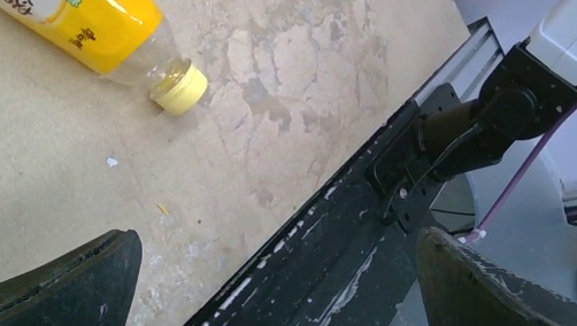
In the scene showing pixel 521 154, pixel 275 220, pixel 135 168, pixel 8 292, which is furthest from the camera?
pixel 521 154

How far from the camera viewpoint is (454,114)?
43.9 cm

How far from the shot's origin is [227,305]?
29.7 centimetres

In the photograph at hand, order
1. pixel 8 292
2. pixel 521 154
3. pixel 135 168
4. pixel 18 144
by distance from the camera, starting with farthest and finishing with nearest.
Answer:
pixel 521 154 > pixel 135 168 > pixel 18 144 > pixel 8 292

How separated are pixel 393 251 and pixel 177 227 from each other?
0.196 metres

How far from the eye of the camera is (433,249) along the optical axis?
130mm

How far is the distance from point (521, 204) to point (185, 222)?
0.473 meters

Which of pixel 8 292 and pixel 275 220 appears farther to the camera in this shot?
pixel 275 220

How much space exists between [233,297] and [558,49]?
28.6 cm

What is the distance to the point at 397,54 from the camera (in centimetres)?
50.6

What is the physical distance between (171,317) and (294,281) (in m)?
0.092

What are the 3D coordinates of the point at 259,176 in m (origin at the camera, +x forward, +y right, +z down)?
(0.342, -0.020, 0.009)

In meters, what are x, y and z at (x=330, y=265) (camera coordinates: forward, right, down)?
(0.361, 0.031, 0.075)

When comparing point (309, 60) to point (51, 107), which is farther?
point (309, 60)

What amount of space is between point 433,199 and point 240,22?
0.244 meters

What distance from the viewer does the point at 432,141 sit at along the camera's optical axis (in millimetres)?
451

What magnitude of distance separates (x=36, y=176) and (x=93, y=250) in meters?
0.148

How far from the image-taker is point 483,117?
0.397 meters

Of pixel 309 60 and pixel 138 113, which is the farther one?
pixel 309 60

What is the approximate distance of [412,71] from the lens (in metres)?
0.520

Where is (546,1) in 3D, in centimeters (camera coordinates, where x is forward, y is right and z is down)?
(63.4, 34.0, -21.2)

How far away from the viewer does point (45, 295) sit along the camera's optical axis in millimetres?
94

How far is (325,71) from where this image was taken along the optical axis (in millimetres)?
419
